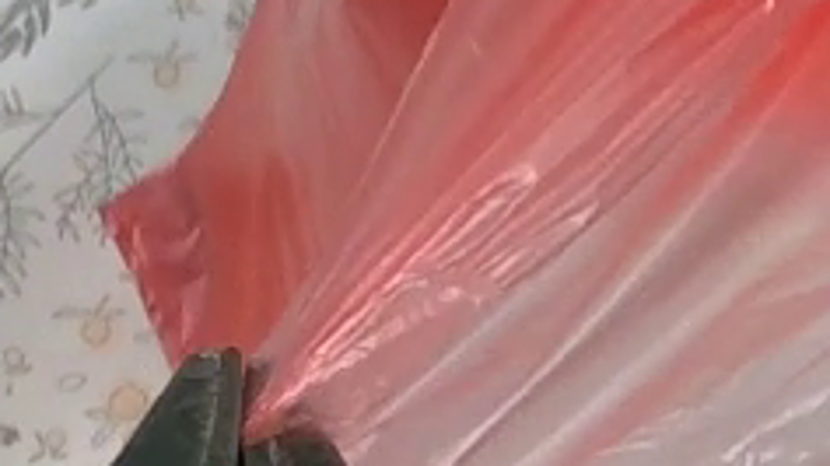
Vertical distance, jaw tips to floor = 0.270m.
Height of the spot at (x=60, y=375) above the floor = 0.000m.
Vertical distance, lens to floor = 0.418m.
